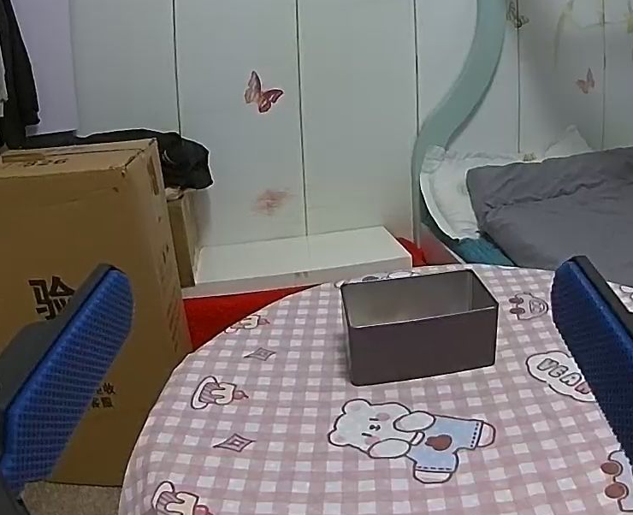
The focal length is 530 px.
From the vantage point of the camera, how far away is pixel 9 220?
0.945 m

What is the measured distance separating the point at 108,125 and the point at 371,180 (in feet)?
2.920

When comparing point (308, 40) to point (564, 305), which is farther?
point (308, 40)

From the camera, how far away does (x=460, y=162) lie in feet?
5.628

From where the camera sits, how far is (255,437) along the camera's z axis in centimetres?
43.4

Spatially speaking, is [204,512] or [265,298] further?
[265,298]

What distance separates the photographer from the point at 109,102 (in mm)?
1544

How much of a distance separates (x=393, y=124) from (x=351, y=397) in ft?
4.500

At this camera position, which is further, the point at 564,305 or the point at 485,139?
the point at 485,139

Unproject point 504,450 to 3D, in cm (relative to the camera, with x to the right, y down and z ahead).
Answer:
(14.2, 16.1, 38.4)

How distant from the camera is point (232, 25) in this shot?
59.68 inches

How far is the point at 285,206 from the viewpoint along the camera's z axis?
1755 millimetres

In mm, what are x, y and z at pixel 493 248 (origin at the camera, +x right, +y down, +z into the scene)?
(486, -11, 1413)

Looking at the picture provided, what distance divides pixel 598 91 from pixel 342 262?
1.194 metres

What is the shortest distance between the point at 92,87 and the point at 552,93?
1.605 metres

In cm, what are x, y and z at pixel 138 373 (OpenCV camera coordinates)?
(-38.6, 27.2, 110.9)

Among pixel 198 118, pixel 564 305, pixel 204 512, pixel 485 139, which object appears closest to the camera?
pixel 564 305

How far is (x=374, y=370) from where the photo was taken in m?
0.490

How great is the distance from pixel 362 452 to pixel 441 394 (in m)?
0.102

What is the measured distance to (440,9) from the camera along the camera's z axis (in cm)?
158.1

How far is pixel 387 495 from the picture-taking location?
0.360m

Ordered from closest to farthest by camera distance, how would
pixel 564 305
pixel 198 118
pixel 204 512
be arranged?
pixel 564 305 < pixel 204 512 < pixel 198 118

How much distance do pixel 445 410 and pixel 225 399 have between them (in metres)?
0.197
